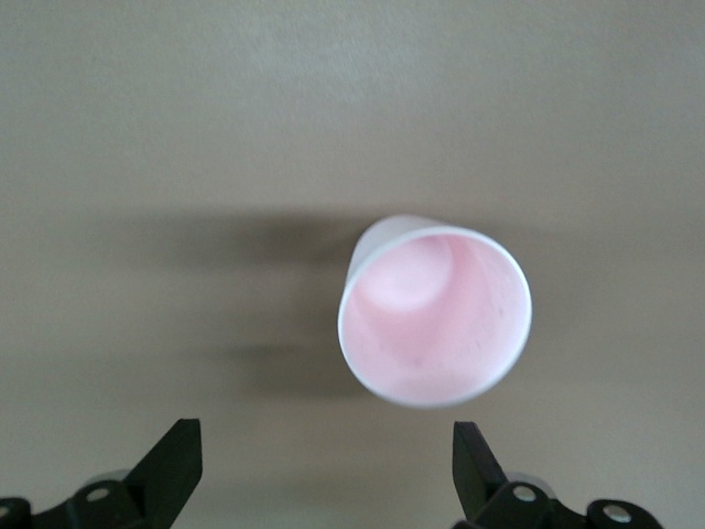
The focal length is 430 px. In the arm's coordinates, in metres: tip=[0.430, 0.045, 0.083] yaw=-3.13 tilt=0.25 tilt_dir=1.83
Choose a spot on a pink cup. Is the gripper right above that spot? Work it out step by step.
Pink cup: at (434, 316)
Spot straight below the gripper: (328, 323)
Offset right in the picture ≈ 0.059 m
Offset up in the picture ≈ 0.009 m
Picture right, in the arm's axes = (cos(yaw), sin(yaw)) = (cos(-3.13), sin(-3.13)) = (-1.000, -0.012)
Picture up, in the arm's axes = (-sin(yaw), cos(yaw)) = (0.012, -1.000)
Move = offset right * picture right + offset up * picture up = 0.059 * (-1.000, -0.012) + 0.009 * (0.012, -1.000) = (-0.059, -0.010) m
New position = tip + move = (0.430, 0.045) + (-0.059, -0.010) = (0.371, 0.035) m
Length of the move = sqrt((-0.059)^2 + (-0.010)^2) = 0.060 m
Lined up (within 0.02 m)? 0.060 >= 0.02, so no
